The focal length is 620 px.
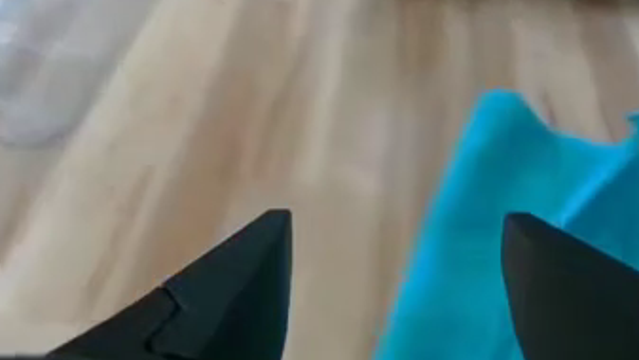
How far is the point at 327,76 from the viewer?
0.386 metres

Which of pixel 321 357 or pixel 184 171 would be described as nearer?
pixel 321 357

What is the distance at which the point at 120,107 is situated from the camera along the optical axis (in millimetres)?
355

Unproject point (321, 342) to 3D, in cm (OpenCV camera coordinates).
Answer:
(0.1, 7.0, 27.5)

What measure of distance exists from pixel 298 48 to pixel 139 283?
7.44 inches

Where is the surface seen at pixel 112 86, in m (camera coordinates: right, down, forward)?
(-0.121, -0.056, 0.364)

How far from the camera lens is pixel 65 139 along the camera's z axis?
336mm

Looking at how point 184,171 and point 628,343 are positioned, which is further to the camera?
point 184,171

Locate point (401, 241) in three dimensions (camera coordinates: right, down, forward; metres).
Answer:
(0.041, 0.031, 0.311)

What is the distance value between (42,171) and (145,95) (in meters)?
0.073

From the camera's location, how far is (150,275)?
0.289m

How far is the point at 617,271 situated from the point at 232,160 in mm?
272

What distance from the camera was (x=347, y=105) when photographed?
370 millimetres

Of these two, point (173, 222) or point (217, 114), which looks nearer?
point (173, 222)

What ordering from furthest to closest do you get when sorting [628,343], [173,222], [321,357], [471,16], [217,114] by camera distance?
1. [471,16]
2. [217,114]
3. [173,222]
4. [321,357]
5. [628,343]

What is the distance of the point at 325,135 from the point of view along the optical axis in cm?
35.4

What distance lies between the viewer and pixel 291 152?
343 millimetres

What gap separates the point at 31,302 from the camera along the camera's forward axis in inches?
10.85

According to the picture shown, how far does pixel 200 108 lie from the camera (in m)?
0.359

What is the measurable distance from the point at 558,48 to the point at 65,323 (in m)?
0.355

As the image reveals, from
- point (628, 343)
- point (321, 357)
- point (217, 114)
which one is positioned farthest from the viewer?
point (217, 114)

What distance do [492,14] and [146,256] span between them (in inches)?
12.00

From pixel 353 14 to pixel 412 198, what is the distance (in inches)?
6.55
